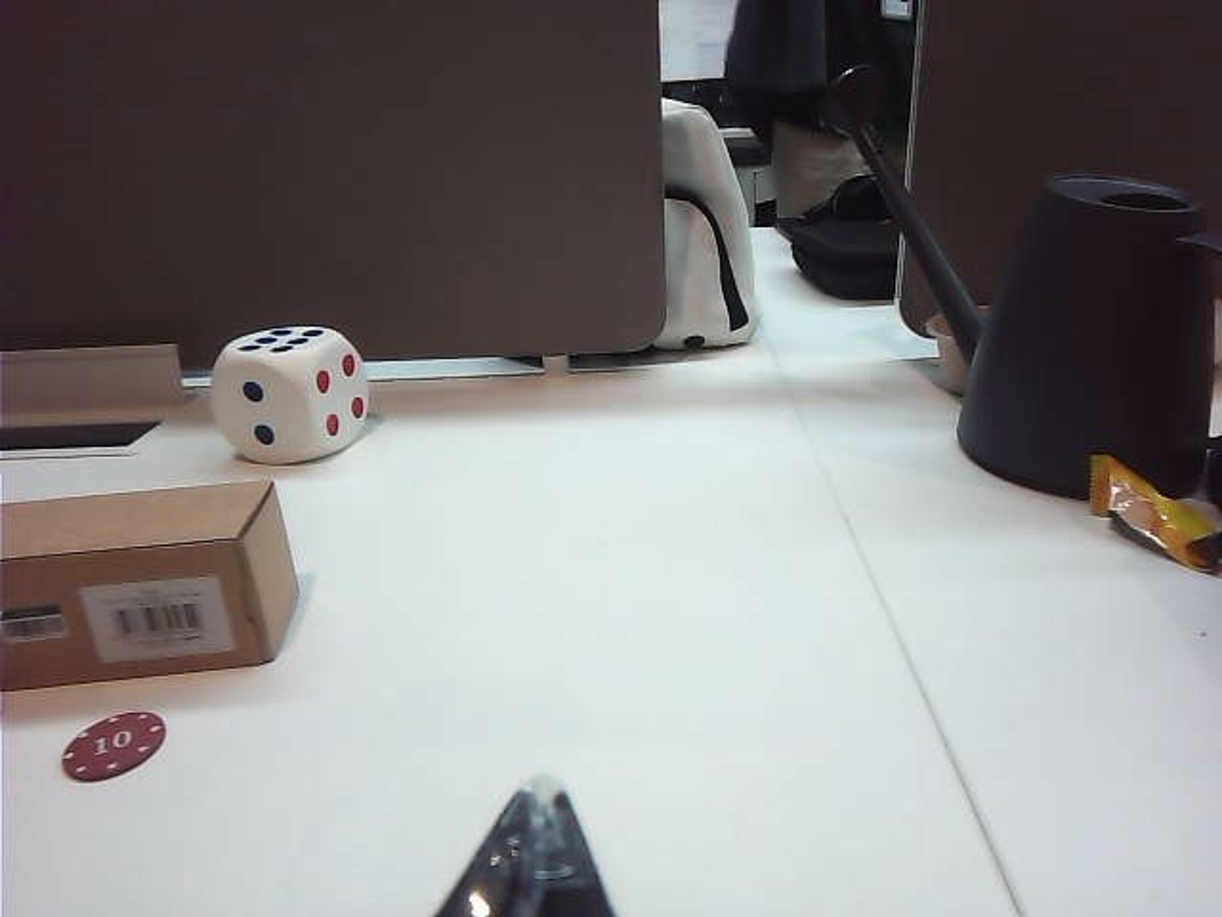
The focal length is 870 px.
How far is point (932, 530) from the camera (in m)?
0.497
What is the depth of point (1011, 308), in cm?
53.4
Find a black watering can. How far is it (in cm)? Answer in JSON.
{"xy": [1089, 335], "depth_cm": 49.5}
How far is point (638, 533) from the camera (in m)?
0.509
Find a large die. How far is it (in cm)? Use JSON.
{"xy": [289, 392], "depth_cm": 60.2}
